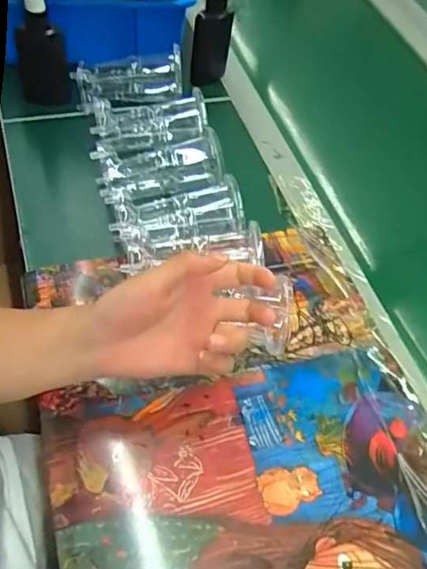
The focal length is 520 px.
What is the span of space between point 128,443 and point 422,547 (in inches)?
9.66

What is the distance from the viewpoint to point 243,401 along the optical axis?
45.0 cm

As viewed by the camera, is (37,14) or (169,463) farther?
(37,14)

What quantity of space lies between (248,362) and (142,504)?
0.521 feet

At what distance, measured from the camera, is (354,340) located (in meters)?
0.503

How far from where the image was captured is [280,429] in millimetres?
439

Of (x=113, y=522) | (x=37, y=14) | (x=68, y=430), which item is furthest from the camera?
(x=37, y=14)

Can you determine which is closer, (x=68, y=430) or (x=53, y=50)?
(x=68, y=430)

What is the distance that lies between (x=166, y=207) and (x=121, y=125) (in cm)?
13.3

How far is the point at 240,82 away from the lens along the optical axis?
73.9 centimetres

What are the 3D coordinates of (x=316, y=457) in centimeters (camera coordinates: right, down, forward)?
(8.7, 14.7, 42.9)

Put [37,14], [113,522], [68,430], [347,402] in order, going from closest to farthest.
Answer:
[113,522]
[68,430]
[347,402]
[37,14]

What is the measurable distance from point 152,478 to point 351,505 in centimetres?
16.2

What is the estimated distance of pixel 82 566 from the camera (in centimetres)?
35.4

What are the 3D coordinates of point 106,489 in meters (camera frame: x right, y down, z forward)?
(-0.084, 0.160, 0.388)

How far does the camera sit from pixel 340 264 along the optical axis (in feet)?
1.833

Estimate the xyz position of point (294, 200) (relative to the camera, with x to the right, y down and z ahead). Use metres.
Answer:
(0.095, -0.098, 0.624)

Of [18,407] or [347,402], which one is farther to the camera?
[18,407]

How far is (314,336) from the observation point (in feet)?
1.649

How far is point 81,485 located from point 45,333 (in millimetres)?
122

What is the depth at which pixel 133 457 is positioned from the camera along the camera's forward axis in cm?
40.4

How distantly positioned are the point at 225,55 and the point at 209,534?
62.2 centimetres

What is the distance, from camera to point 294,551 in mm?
380
